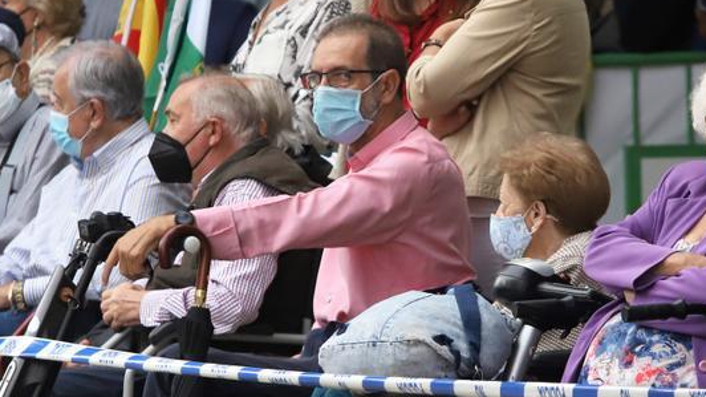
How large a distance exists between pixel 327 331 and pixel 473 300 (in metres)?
1.35

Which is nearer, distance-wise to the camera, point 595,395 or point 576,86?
point 595,395

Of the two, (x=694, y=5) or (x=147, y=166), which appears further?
(x=694, y=5)

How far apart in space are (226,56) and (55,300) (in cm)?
633

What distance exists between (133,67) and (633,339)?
206 inches

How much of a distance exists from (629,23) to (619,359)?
29.3 ft

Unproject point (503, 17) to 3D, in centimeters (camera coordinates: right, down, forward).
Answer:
(42, -50, 1559)

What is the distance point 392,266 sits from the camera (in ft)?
49.1

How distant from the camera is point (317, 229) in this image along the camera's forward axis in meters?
14.6

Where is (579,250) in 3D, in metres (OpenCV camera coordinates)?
(0.58, 0.13, 14.21)

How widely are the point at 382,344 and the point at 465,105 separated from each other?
2584 millimetres

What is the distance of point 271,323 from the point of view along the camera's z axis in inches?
640

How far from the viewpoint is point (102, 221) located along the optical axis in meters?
15.3

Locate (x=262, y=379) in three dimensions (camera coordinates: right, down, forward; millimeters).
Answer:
(-233, 463, 14279)

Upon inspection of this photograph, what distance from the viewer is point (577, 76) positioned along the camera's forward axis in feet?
52.8

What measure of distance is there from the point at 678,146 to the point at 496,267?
18.1 ft

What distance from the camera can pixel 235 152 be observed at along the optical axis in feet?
53.7

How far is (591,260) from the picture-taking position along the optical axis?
13241mm

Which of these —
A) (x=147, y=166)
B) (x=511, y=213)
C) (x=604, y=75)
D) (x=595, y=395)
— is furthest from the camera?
(x=604, y=75)

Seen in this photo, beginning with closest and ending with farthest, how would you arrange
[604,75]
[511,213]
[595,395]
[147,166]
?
1. [595,395]
2. [511,213]
3. [147,166]
4. [604,75]

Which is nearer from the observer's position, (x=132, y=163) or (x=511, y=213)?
(x=511, y=213)

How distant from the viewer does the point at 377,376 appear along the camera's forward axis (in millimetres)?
13380

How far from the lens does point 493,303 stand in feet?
47.3
